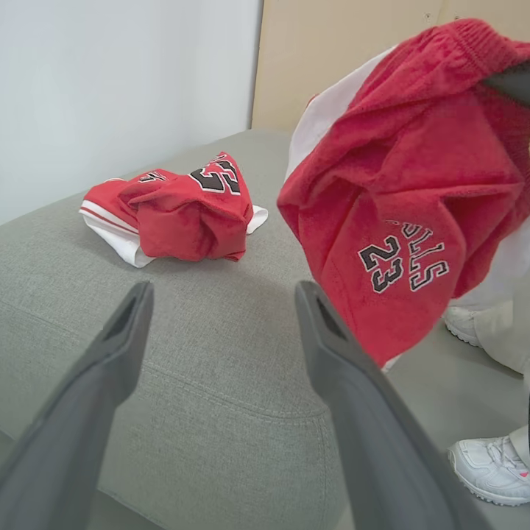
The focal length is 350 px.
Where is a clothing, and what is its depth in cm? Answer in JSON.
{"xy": [166, 214], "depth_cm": 36.6}
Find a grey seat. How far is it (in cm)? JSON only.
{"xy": [222, 462], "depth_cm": 31.8}
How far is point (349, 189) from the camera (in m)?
0.244
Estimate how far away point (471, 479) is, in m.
0.563
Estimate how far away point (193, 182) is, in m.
0.374
